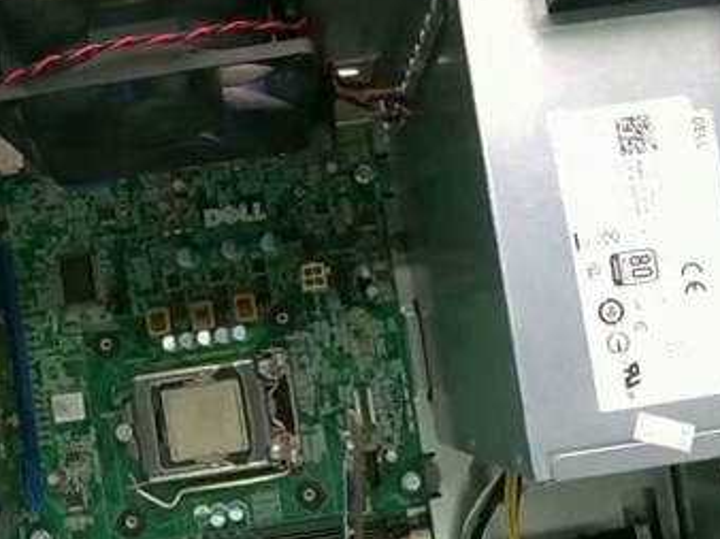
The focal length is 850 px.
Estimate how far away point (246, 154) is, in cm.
31.0
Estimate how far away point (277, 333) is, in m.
0.355
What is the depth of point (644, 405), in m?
0.215
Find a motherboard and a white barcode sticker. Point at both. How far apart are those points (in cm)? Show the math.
Motherboard: pixel (118, 395), depth ≈ 35.4 cm
White barcode sticker: pixel (642, 175), depth ≈ 21.8 cm
Difference in the image plane ≈ 17.6 cm
Depth difference = 35.4 - 21.8 = 13.6 cm
Straight-line distance = √(difference in the image plane² + depth difference²) = √(17.6² + 13.6²) = 22.2 cm
